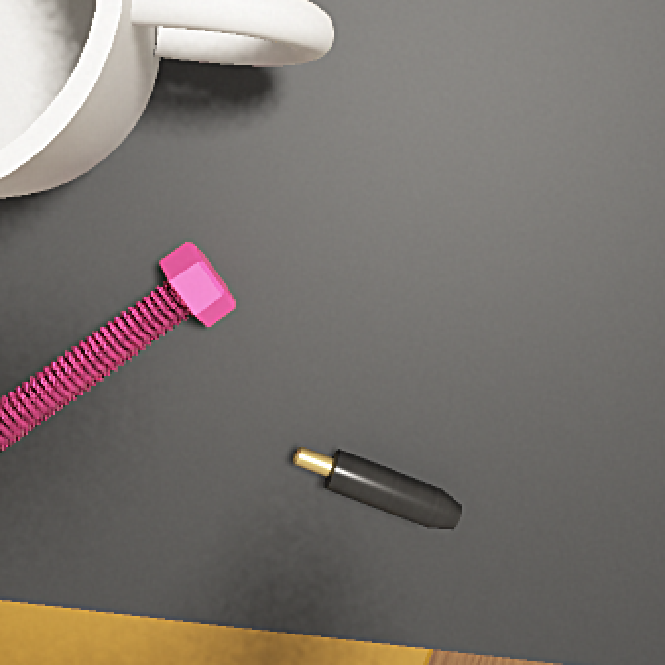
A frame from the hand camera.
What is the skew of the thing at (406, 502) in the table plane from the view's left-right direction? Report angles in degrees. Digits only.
23
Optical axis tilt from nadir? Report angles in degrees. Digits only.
10
